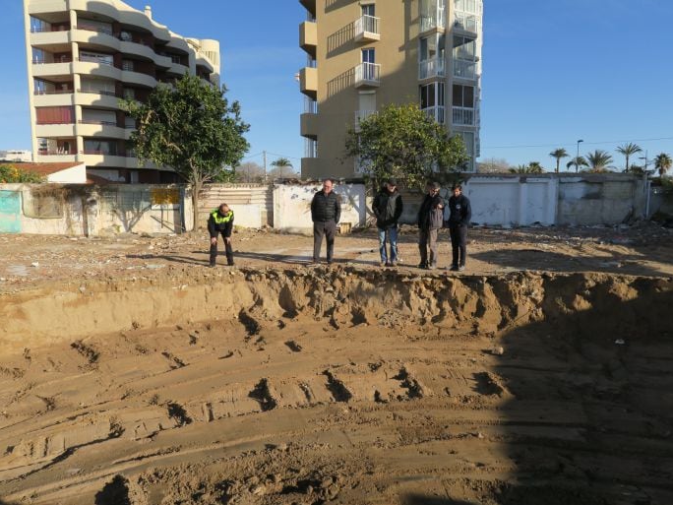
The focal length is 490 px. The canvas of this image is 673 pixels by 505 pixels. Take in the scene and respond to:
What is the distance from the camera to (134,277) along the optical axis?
346 inches

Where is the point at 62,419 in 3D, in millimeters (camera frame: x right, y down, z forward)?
(-3063, 1870, 5559)

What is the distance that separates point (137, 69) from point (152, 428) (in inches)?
1628

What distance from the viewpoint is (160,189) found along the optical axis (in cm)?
1815

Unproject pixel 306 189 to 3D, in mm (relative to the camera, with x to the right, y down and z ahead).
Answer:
(-1129, -2379, 18589)

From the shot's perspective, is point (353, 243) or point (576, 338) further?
point (353, 243)

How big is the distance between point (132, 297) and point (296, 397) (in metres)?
3.91

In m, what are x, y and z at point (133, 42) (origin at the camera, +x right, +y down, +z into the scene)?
(-16.07, -16.59, 39.24)

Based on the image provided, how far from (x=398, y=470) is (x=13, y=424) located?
4.29 m

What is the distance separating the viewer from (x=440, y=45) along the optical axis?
25.4 meters

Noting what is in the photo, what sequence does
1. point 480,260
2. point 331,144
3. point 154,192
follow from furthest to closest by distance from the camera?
point 331,144 > point 154,192 > point 480,260

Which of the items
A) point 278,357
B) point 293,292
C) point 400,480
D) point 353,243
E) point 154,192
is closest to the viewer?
point 400,480

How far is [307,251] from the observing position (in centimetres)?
1210

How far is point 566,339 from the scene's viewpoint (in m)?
7.44

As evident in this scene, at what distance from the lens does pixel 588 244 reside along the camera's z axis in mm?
13401

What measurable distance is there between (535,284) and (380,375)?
3.22m

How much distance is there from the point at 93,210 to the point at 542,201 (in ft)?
58.9

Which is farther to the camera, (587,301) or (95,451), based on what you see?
(587,301)

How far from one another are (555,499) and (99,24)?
4391 cm

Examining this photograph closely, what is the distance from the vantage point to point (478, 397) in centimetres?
592

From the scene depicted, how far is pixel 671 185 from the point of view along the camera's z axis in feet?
68.5

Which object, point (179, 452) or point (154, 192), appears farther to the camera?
point (154, 192)

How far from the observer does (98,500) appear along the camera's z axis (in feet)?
13.7
